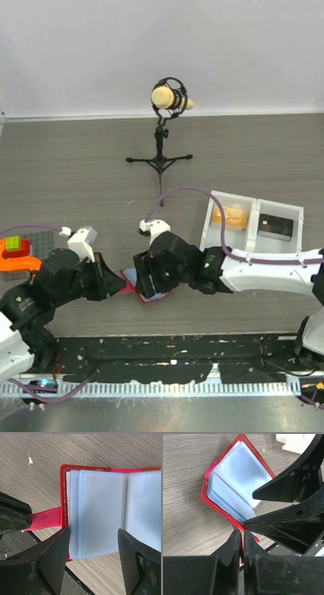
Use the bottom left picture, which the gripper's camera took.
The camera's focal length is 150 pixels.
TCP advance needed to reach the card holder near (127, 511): 3.0cm
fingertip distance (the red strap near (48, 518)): 4.5cm
